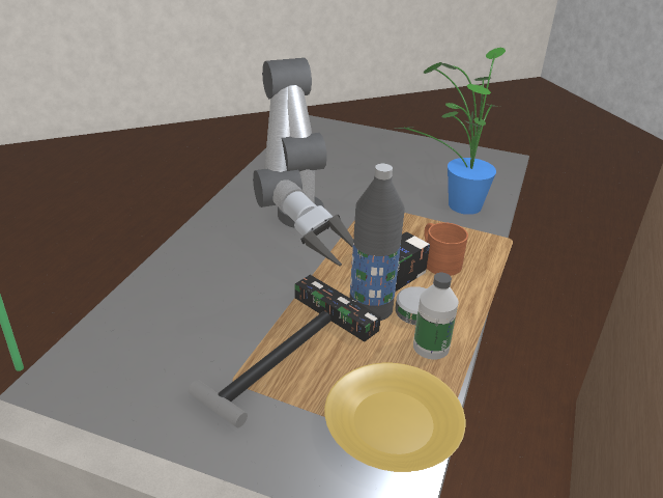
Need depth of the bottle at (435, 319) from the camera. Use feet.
3.7 ft

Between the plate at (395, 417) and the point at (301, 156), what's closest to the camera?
the plate at (395, 417)

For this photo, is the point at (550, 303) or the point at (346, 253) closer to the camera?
the point at (346, 253)

